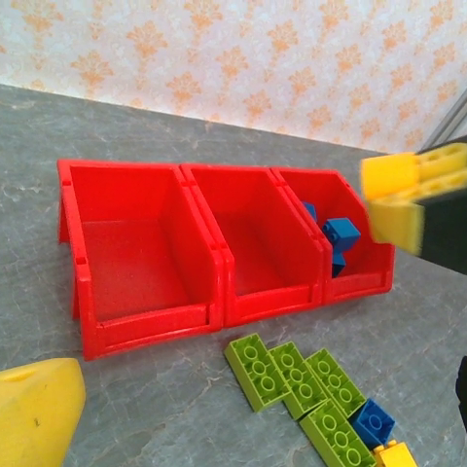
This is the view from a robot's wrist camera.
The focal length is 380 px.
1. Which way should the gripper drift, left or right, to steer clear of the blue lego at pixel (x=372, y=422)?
left
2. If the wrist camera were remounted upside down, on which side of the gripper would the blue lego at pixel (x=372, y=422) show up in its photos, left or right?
left
